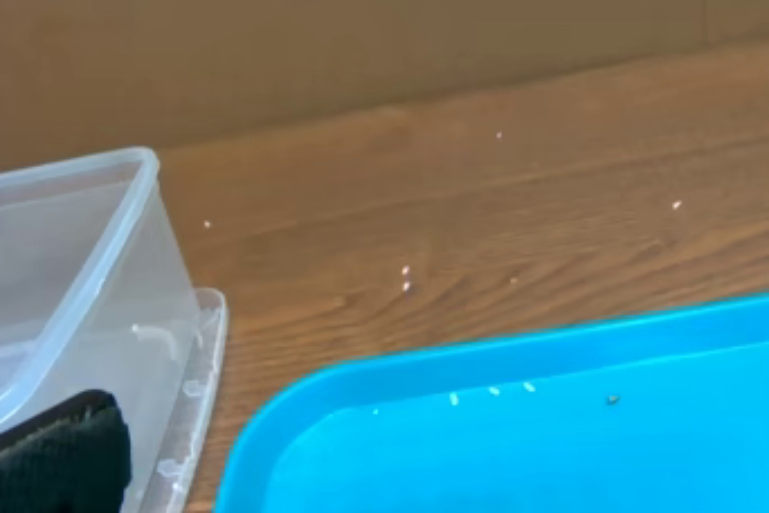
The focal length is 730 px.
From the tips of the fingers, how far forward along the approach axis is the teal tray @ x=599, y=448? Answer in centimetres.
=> about 13.8 cm
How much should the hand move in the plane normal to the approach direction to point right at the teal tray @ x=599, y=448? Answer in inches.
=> right 1.9 in and down 5.9 in
